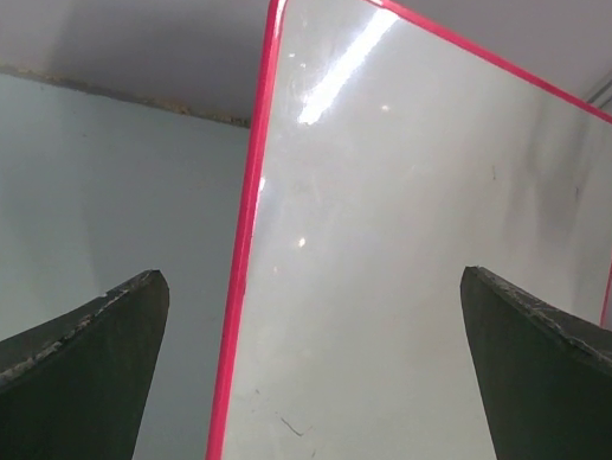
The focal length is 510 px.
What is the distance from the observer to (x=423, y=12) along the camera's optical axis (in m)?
0.554

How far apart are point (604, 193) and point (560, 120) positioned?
11.2 cm

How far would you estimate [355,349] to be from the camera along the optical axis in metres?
0.271

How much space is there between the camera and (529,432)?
10.2 centimetres

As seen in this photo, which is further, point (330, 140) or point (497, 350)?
point (330, 140)

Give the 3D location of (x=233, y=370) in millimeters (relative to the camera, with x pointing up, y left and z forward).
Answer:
(-61, 32, 226)

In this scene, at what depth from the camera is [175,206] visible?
421 millimetres

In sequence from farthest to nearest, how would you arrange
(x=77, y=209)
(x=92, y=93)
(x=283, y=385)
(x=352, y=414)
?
(x=92, y=93) → (x=77, y=209) → (x=352, y=414) → (x=283, y=385)

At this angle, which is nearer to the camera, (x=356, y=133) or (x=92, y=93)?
(x=356, y=133)

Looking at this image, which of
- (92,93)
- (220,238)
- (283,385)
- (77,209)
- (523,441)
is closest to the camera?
(523,441)

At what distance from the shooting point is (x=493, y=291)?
4.83 inches

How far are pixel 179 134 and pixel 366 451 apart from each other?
329 mm

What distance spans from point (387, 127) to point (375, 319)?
0.336 ft

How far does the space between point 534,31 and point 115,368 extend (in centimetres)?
69.5

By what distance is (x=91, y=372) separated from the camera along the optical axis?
4.03 inches

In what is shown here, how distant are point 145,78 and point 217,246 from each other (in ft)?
0.644

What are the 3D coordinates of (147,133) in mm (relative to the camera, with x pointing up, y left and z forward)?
(87, 143, 459)

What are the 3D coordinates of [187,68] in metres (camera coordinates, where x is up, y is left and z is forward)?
(0.160, 0.117, 0.502)

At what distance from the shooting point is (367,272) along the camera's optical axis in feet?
0.874

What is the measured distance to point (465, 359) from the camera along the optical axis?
1.117ft

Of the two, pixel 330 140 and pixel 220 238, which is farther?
pixel 220 238

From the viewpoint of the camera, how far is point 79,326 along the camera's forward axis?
0.329 ft

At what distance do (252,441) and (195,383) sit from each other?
104mm
